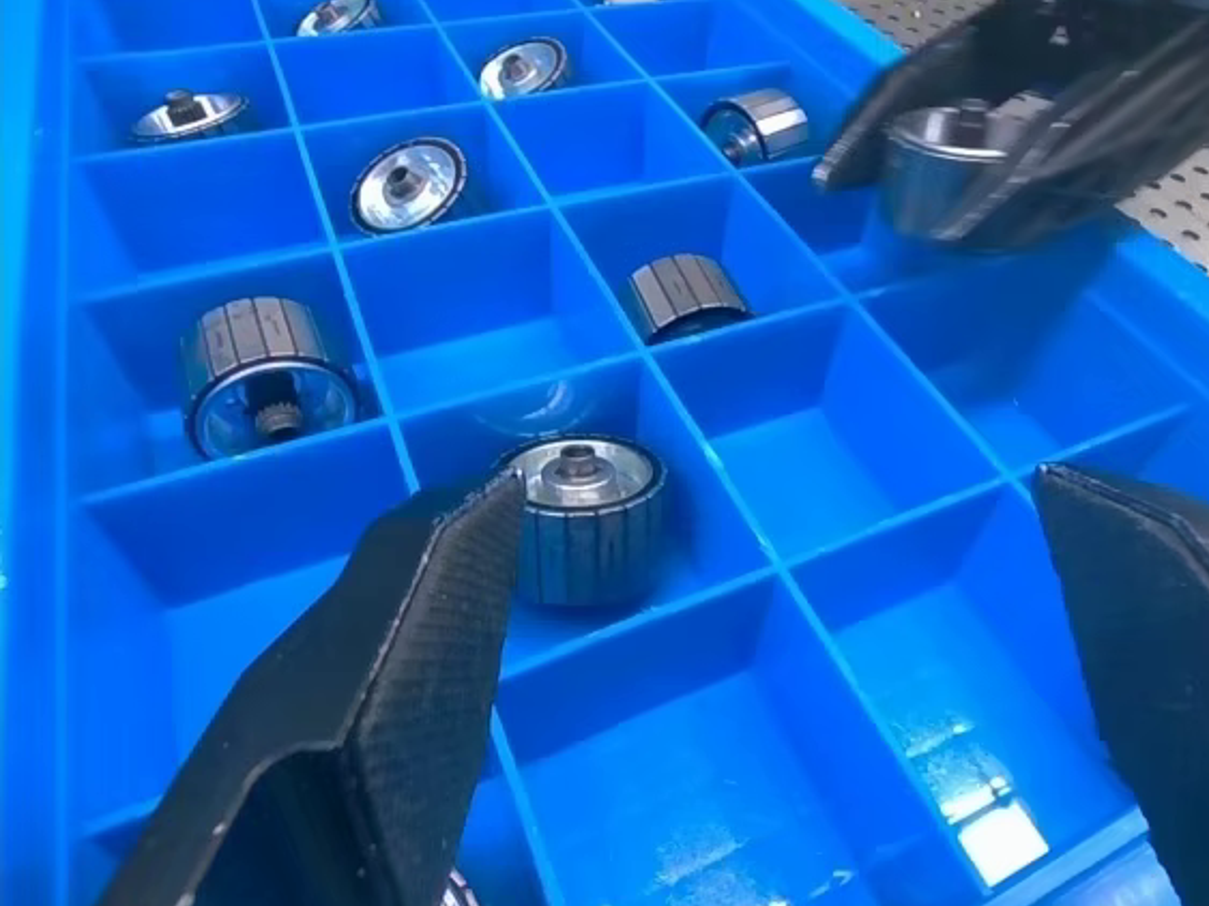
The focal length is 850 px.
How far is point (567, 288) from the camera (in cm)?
22.4
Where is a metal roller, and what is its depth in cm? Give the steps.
Position in the image: (593, 488)
Opposite edges: (584, 436), (584, 606)
Apparent size = 606 - 436 = 170 px
Physical size ≈ 3.7 cm
Distance from the camera = focal length · physical size / apparent size = 850 · 3.7 / 170 = 18.5 cm
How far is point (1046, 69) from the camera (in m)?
0.21
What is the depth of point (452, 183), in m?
0.24
